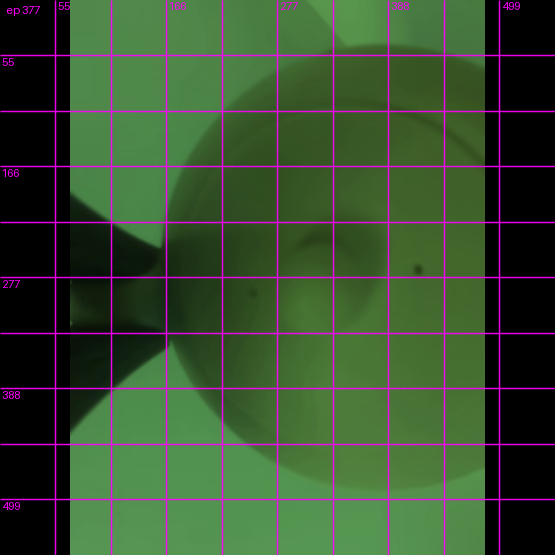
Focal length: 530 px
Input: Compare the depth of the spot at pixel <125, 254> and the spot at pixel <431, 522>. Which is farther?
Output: spot at pixel <431, 522>
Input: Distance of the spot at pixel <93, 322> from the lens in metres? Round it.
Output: 0.11
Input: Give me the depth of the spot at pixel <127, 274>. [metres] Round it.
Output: 0.10
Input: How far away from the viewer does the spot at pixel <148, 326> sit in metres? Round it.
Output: 0.11
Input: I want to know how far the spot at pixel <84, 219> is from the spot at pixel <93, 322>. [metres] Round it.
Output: 0.03
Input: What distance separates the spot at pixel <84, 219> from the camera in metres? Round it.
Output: 0.08
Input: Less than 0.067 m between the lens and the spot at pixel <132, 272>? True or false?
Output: false
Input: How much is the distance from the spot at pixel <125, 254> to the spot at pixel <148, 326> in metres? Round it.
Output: 0.02
